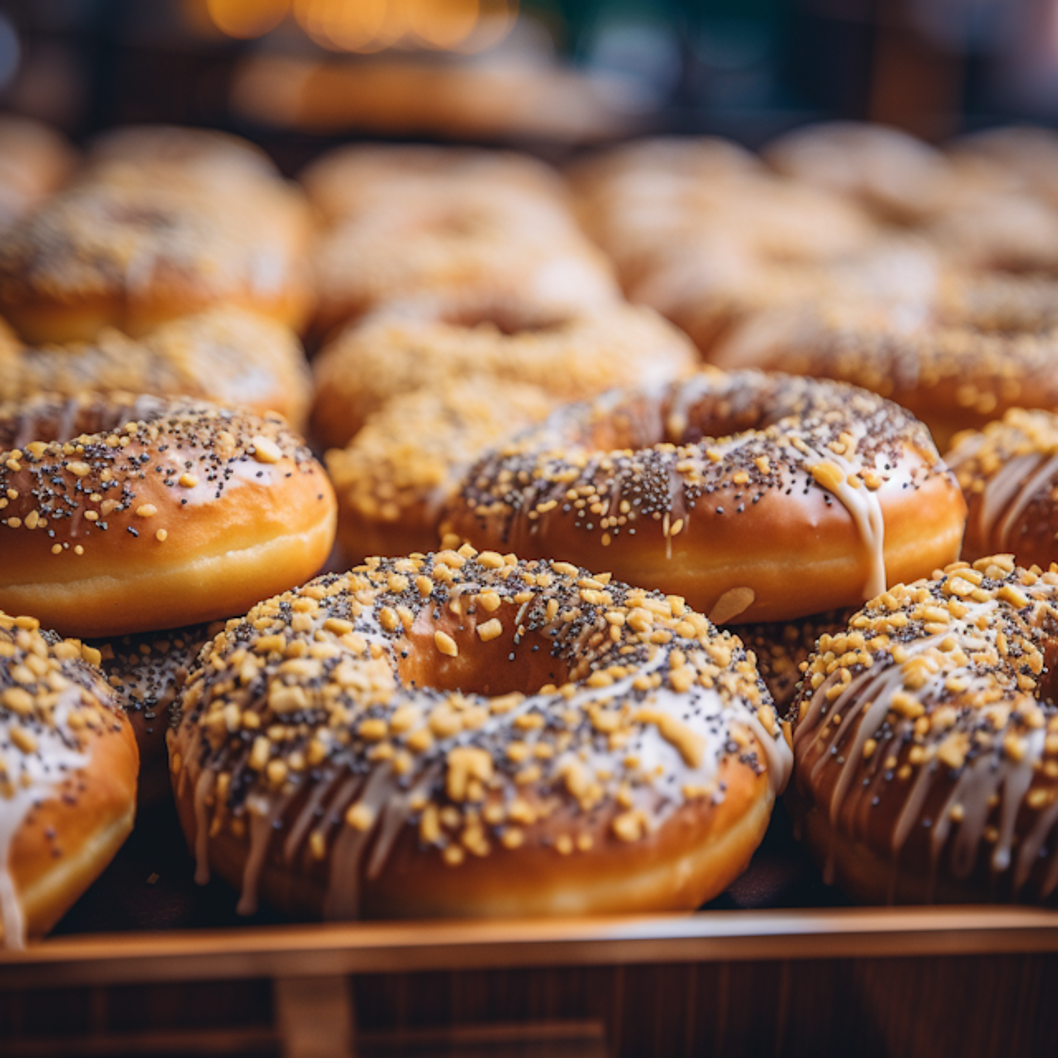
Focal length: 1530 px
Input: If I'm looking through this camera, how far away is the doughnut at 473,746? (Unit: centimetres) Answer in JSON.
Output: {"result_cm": 23.0}
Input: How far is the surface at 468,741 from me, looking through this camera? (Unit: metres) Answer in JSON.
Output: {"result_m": 0.230}
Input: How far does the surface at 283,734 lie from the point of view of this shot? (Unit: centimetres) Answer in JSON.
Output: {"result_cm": 23.4}
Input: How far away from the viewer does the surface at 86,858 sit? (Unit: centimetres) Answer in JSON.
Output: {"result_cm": 23.3}
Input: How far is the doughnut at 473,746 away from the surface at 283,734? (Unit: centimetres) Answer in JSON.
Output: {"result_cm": 3.0}
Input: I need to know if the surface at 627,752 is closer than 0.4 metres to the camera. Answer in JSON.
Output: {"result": true}
